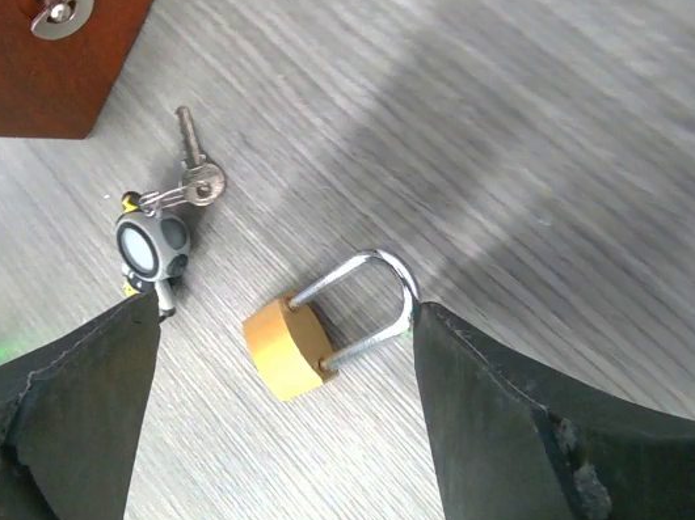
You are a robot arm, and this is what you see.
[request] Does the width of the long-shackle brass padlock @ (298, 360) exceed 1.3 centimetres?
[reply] Yep
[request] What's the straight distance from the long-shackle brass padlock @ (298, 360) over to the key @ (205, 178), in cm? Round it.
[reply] 7
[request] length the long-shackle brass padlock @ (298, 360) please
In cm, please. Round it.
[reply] 6
